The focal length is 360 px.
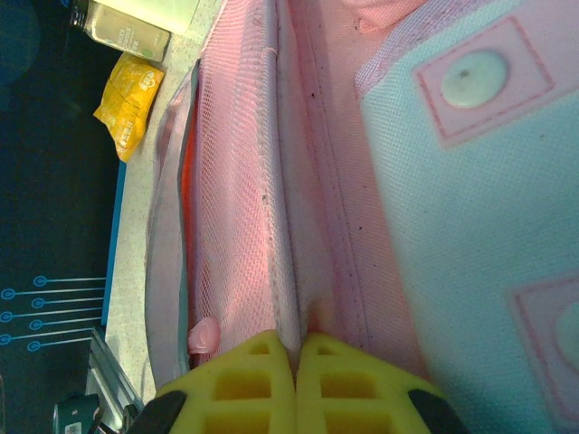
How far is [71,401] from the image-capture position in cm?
52.9

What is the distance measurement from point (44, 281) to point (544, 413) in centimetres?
66.5

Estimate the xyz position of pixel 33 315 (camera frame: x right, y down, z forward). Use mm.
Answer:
(-414, 153, 565)

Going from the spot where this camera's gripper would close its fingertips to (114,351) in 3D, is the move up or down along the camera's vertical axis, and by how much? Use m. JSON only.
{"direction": "down", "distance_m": 0.166}

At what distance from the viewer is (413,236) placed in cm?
11.9

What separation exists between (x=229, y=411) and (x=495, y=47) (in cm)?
12.0

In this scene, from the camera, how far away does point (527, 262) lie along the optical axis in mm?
95

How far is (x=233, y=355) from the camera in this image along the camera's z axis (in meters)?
0.077

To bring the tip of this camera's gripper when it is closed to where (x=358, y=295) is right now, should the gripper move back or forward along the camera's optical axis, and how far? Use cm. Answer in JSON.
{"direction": "forward", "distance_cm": 4.1}

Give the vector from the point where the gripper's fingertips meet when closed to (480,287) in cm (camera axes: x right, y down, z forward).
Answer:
(5.4, -1.5, 1.0)

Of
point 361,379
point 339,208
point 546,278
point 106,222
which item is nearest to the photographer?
point 361,379

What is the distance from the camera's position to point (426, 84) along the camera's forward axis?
4.71 inches

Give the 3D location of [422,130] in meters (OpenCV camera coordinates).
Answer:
(0.044, -0.030, 0.119)

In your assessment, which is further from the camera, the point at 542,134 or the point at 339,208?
the point at 339,208

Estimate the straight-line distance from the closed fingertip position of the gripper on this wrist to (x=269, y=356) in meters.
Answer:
0.019

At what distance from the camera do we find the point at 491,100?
104 mm

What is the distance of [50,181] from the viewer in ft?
1.793

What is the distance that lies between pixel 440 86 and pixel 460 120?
0.015 metres

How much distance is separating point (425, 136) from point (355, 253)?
50 millimetres

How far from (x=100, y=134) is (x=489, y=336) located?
629 mm

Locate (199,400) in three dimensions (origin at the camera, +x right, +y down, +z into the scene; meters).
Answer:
(-0.016, 0.031, 0.061)

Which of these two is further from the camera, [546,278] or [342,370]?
[546,278]

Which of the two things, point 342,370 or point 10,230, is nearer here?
point 342,370

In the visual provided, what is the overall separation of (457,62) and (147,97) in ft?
1.418

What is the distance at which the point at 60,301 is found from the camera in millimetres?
586

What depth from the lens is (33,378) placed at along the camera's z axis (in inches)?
22.93

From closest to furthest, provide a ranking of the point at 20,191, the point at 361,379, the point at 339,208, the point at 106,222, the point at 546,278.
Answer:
the point at 361,379, the point at 546,278, the point at 339,208, the point at 20,191, the point at 106,222
